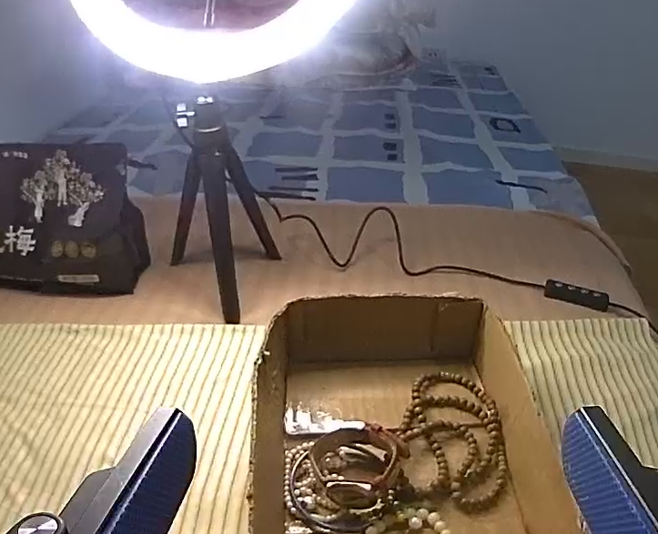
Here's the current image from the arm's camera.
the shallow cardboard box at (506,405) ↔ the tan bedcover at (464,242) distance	28.8 cm
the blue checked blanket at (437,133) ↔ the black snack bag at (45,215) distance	70.3 cm
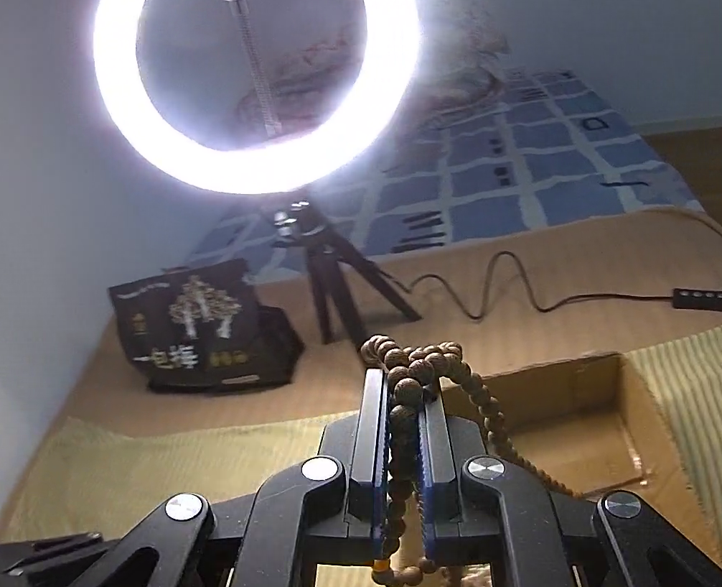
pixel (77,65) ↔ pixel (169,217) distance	40.4 cm
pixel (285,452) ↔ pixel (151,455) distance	18.6 cm
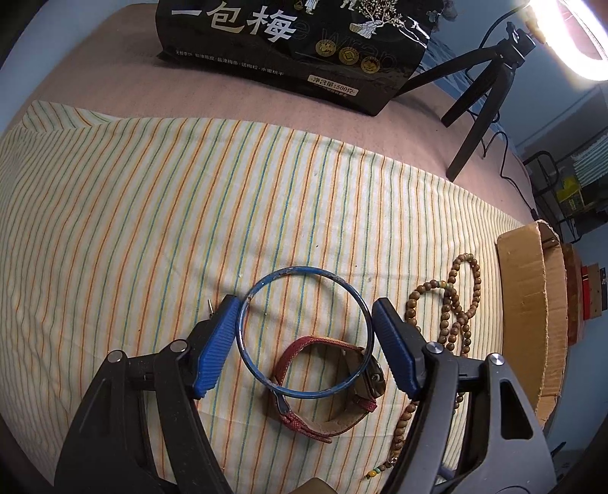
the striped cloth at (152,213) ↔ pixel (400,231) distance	16.2 cm
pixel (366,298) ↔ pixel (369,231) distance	4.5 cm
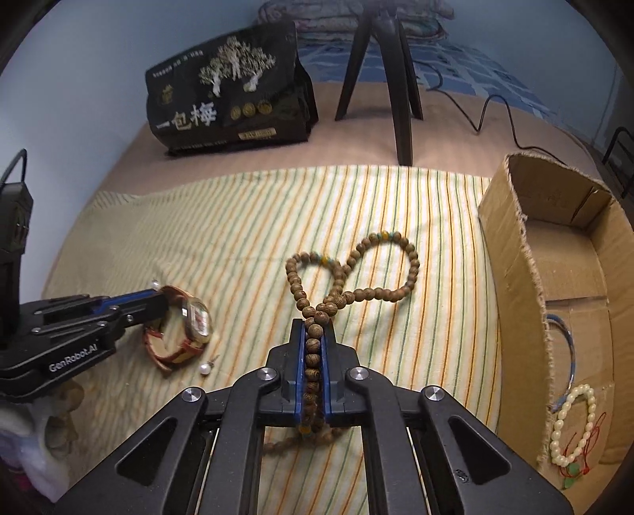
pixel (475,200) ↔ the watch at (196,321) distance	23.9 cm
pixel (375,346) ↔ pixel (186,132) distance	32.3 cm
